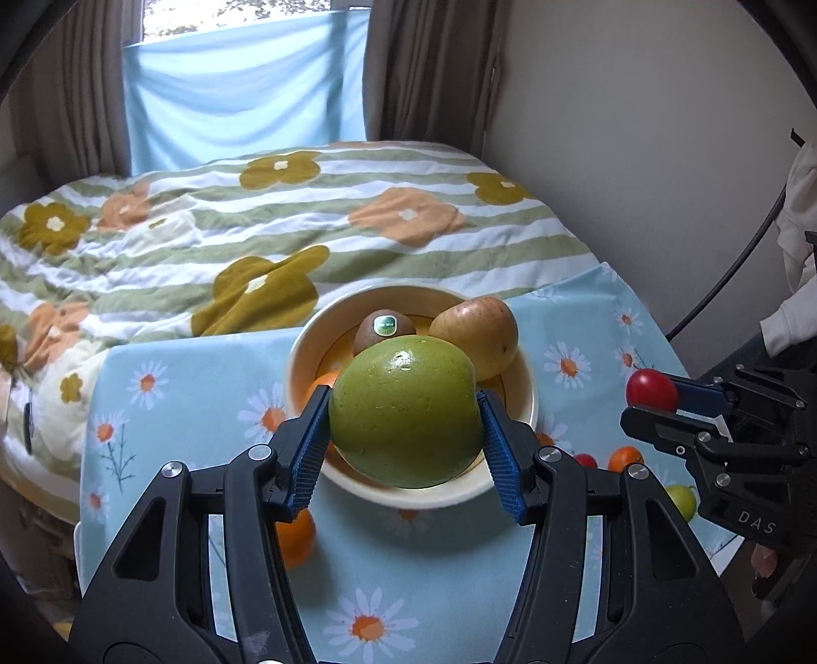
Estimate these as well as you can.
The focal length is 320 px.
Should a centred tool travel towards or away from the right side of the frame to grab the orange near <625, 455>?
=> Towards.
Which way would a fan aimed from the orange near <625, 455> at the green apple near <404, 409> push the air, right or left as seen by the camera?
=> Left.
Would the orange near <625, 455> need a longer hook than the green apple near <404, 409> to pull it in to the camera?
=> Yes.
